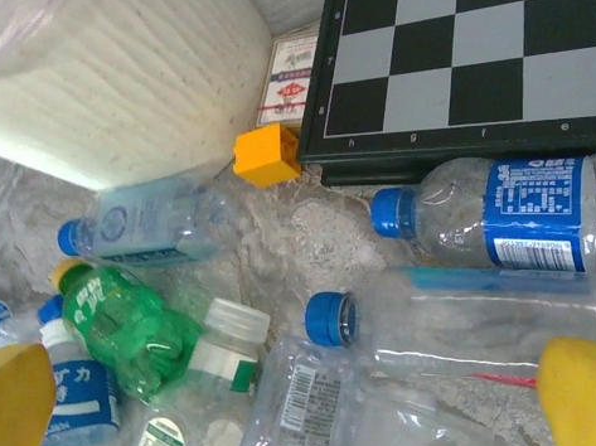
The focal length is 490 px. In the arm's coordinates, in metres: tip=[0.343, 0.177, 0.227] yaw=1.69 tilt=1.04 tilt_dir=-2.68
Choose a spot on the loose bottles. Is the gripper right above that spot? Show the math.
Loose bottles: at (542, 209)
Going straight down, the gripper lands at: (499, 416)
Error right in the picture ≈ 0.047 m
Error up in the picture ≈ 0.080 m
Picture right, in the arm's axes = (cos(yaw), sin(yaw)) = (cos(1.69), sin(1.69)) = (-0.119, 0.993)
Picture up, in the arm's axes = (-sin(yaw), cos(yaw)) = (-0.993, -0.119)
Move = error right × picture right + error up × picture up = 0.047 × (-0.119, 0.993) + 0.080 × (-0.993, -0.119) = (-0.085, 0.037) m
New position = tip + move = (0.343, 0.177) + (-0.085, 0.037) = (0.258, 0.214) m
Length of the move = √((-0.085)² + 0.037²) = 0.093 m
Lined up (within 0.02 m)? 0.093 ≥ 0.02, so no
